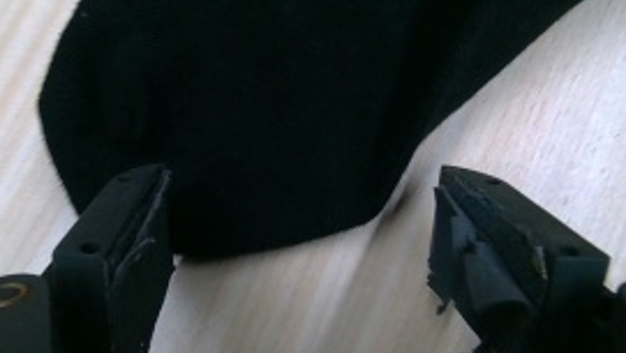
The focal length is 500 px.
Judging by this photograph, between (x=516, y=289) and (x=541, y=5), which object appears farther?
(x=541, y=5)

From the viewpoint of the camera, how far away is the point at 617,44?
4.87 inches

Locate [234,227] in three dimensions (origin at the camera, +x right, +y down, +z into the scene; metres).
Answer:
(-0.016, 0.010, 0.101)

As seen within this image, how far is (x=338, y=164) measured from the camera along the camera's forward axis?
10.2 centimetres

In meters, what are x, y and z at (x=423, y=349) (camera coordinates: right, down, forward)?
(0.023, 0.037, 0.110)

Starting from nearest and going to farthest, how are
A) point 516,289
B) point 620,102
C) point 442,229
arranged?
1. point 516,289
2. point 442,229
3. point 620,102

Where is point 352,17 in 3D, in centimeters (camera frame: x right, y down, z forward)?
(0.8, -3.4, 10.8)

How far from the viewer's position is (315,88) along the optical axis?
0.343ft

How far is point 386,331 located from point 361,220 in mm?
25

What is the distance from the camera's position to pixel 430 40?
0.350 ft

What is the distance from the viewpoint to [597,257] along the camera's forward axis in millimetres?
68

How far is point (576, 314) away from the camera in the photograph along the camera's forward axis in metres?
0.069

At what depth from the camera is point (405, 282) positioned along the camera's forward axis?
0.370 feet

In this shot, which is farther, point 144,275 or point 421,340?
point 421,340

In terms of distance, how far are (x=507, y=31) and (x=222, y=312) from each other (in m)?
0.085

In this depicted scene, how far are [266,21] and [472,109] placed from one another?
5.1 cm

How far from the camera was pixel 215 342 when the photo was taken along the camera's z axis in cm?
11.0

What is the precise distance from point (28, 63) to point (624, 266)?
14.9 centimetres

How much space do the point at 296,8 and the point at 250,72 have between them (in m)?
0.018

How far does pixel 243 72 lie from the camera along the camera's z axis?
0.107 metres

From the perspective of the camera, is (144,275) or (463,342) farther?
(463,342)

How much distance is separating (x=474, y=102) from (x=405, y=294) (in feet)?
0.152

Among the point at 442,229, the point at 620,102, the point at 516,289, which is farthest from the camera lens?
the point at 620,102
